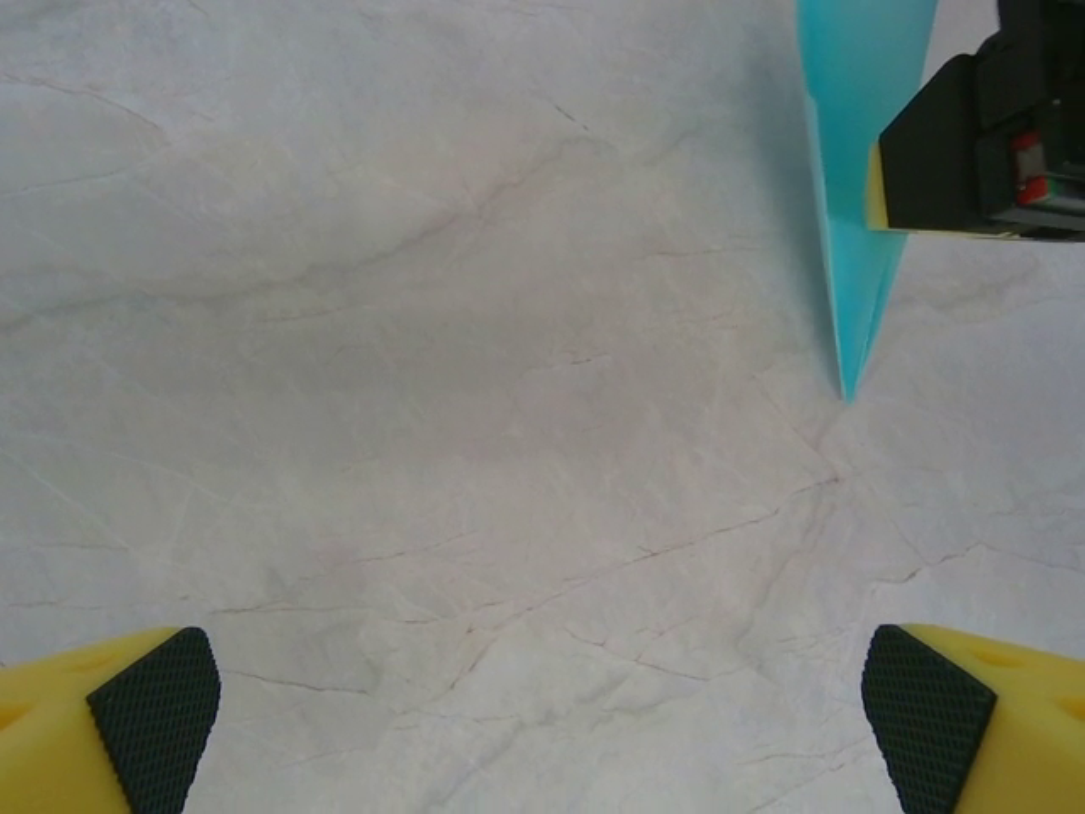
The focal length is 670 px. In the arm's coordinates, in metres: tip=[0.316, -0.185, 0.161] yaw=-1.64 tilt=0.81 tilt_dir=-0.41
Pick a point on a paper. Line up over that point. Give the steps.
Paper: pixel (865, 46)
Going straight down, the gripper lands at: (396, 633)
Error right in the picture ≈ 0.184 m
Error up in the picture ≈ 0.244 m
Picture right, in the arm's axes = (cos(yaw), sin(yaw)) = (cos(-1.64), sin(-1.64)) = (-0.069, -0.998)
Picture up, in the arm's axes = (-sin(yaw), cos(yaw)) = (0.998, -0.069)
Move = error right * picture right + error up * picture up = 0.184 * (-0.069, -0.998) + 0.244 * (0.998, -0.069) = (0.231, -0.200) m
Goal = tip + move = (0.316, -0.185) + (0.231, -0.200) = (0.547, -0.385) m
Distance to move = sqrt(0.231^2 + (-0.200)^2) = 0.306 m
Lined up before moving (within 0.02 m)? 0.306 >= 0.02, so no
